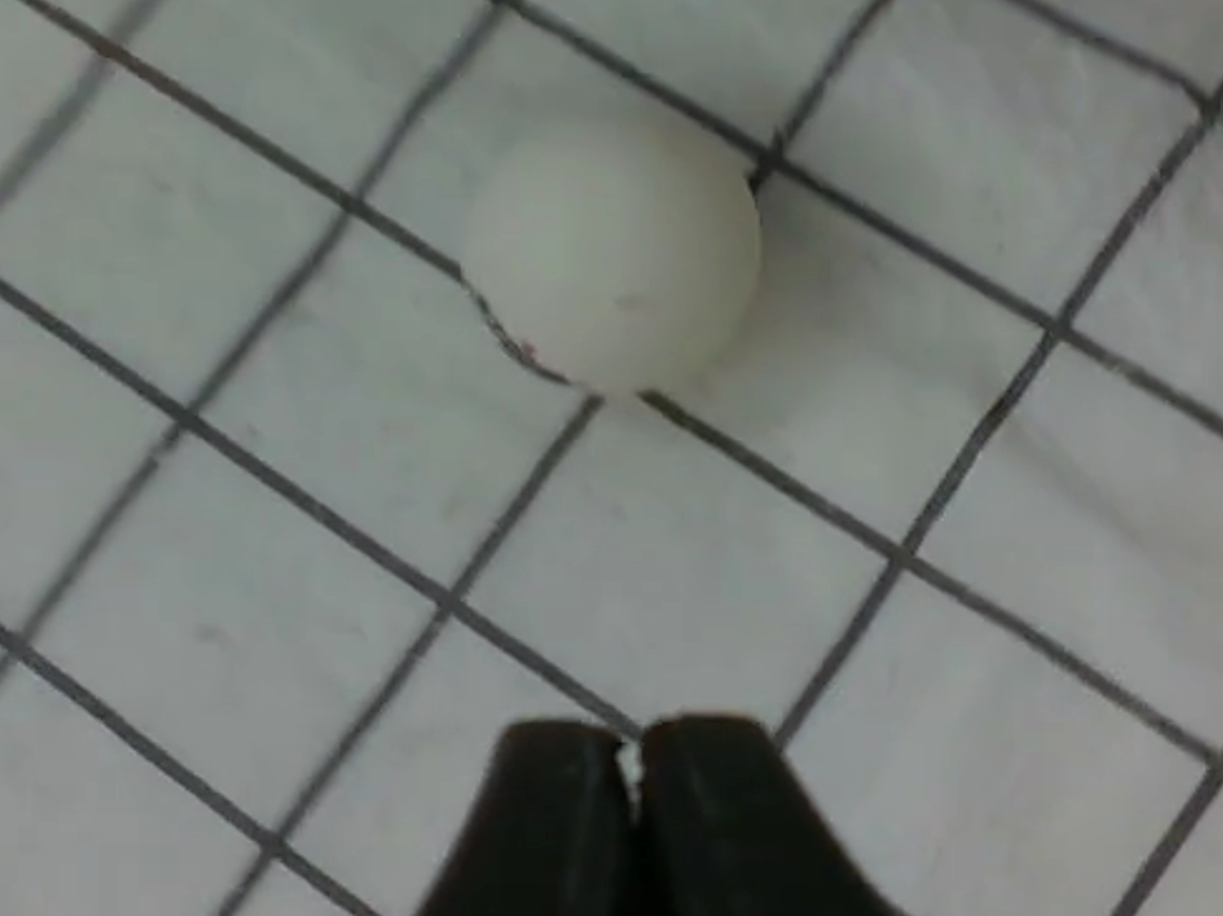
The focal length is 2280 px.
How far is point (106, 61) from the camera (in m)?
0.387
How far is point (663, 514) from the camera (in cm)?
33.9
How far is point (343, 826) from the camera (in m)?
0.330
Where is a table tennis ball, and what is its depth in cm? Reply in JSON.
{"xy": [617, 212], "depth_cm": 33.1}
